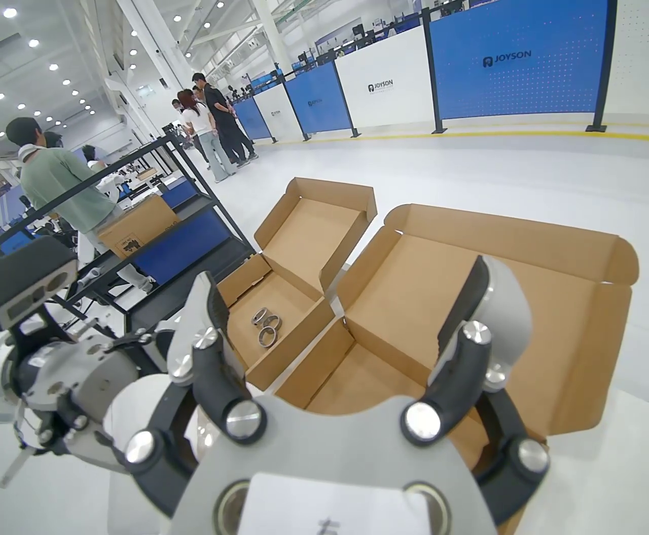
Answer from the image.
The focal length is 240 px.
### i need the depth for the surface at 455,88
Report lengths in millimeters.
2455 millimeters

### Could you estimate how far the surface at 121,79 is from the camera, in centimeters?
501 centimeters

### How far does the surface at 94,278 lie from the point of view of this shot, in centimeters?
108 centimeters

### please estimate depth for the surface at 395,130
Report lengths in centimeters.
339 centimeters

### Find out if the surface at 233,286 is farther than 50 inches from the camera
no

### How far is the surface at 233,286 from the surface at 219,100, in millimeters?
4966 millimeters

